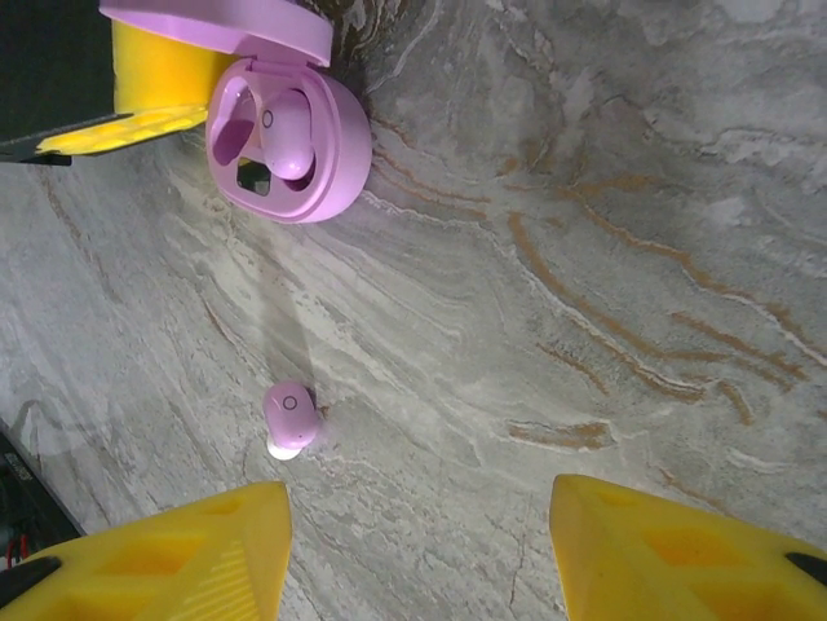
Does the width of the small glossy pink earbud seen at x=286, y=115 exceed 1 inch?
No
What's the depth of the small glossy pink earbud seen at x=286, y=115 in this frame? Round it.
Depth: 5 inches.
